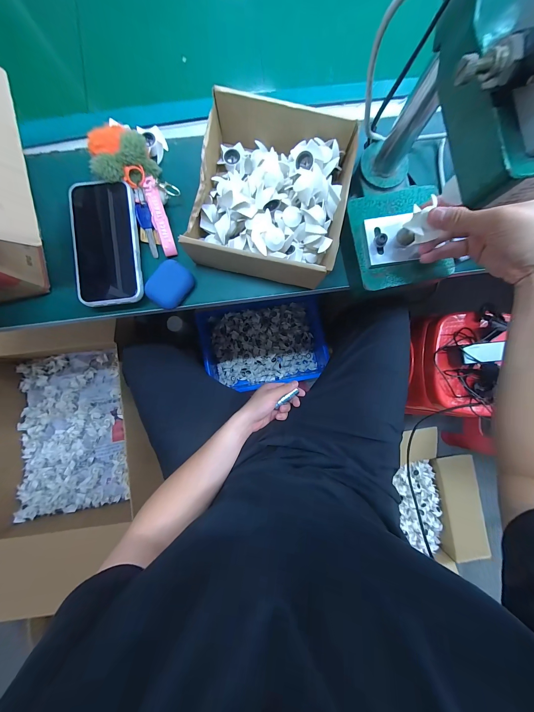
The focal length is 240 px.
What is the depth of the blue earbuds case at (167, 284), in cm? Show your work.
Endpoints: (184, 267), (155, 303)
True size ≈ 6.6 cm
Apparent size = √((184 − 155)² + (303 − 267)²) = 46 px
Distance from the camera = focal length × true size ÷ apparent size = 240 × 6.6 ÷ 46 = 34.4 cm
